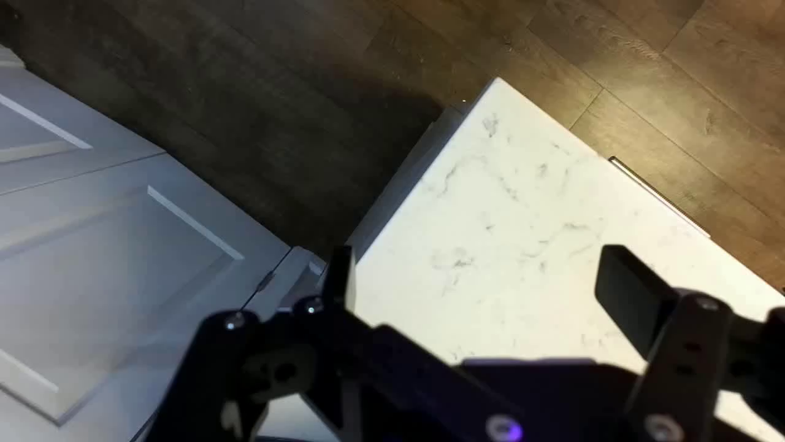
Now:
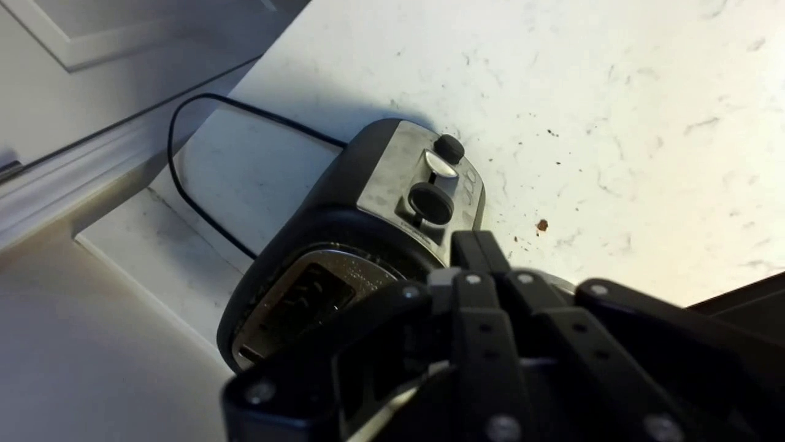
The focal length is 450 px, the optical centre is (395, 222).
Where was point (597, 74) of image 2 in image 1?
[572, 344]
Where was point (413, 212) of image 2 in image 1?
out of view
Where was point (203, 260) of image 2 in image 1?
out of view
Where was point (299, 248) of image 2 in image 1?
out of view
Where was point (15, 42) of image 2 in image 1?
[7, 418]
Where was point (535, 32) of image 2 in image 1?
[507, 325]
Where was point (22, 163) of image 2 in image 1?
out of view
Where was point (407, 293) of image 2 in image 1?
on the gripper
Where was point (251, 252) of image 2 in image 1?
out of view
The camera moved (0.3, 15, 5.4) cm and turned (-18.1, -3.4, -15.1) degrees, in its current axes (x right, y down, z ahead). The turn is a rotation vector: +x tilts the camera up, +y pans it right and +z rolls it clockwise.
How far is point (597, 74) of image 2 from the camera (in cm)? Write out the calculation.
Same point in image 1: (572, 344)
Lens distortion: small
With the camera's turn undone = (572, 344) rotated by (18.1, 3.4, 15.1) degrees = (575, 245)
Disparity in y = 245 - 74 = 171 px
Pixels from centre = 245 - 222 = 23 px
Depth = (focal length × move down - pixels from centre × move ahead) / disparity = (450 × 15 - 23 × 5.4) / 171 = (6750 - 124.2) / 171 = 6625.8 / 171 = 38.7 cm
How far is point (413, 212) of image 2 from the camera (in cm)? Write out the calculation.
Same point in image 1: out of view, so can't triangulate
Depth by eye ≈ 31.9 cm
